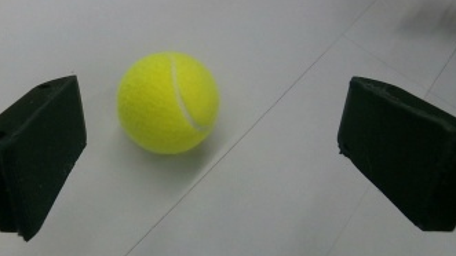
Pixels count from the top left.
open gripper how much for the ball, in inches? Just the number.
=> 2.5
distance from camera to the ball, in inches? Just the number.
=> 6.7
